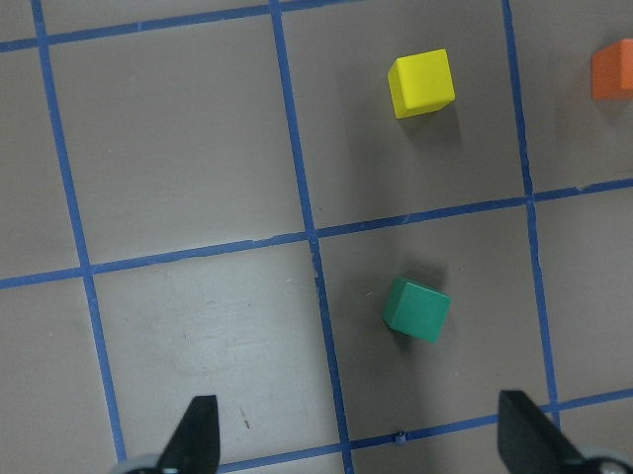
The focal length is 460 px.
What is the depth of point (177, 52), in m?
0.470
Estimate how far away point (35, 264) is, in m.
0.474
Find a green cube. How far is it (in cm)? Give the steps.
Position in the image: (415, 308)
Edge pixels: (386, 299), (445, 320)
Size in the image = √((445 − 386)² + (320 − 299)²) = 63 px
True size ≈ 6.3 cm
Distance from the camera = focal length × true size ÷ size in the image = 460 × 6.3 ÷ 63 = 46.0 cm
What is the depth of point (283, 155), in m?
0.482
